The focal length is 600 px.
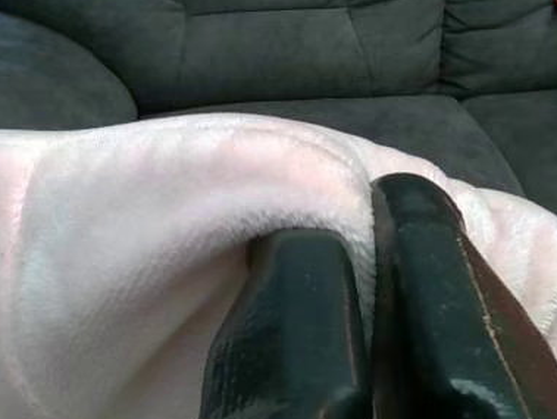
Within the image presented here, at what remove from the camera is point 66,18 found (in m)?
0.820

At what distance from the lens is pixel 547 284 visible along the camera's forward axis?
0.097 m

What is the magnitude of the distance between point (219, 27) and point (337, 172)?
0.799 metres

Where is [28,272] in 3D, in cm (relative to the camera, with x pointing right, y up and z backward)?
(-4.2, -1.0, -9.7)

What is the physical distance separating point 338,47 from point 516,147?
281 millimetres

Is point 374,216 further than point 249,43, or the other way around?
point 249,43

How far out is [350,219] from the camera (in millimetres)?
78

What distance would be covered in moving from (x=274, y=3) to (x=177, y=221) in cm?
80.5

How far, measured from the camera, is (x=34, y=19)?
2.730 ft

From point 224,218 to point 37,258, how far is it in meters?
0.039

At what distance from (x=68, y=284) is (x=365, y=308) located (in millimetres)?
46

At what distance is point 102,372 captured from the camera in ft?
0.297

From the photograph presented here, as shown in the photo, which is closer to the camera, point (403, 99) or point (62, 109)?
point (62, 109)

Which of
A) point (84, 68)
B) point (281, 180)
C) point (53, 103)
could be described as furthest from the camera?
point (84, 68)

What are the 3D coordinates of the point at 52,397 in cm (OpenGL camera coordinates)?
(-3.7, -3.1, -9.6)

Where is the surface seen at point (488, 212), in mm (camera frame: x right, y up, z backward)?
(37, 0, -105)

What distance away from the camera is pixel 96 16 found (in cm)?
81.5

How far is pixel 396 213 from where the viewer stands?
79 millimetres

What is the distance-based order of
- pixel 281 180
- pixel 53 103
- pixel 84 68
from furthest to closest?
1. pixel 84 68
2. pixel 53 103
3. pixel 281 180

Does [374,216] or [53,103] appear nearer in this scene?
[374,216]

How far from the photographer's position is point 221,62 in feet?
2.776

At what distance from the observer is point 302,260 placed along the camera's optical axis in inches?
2.74

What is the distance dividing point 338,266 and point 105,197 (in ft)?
0.138
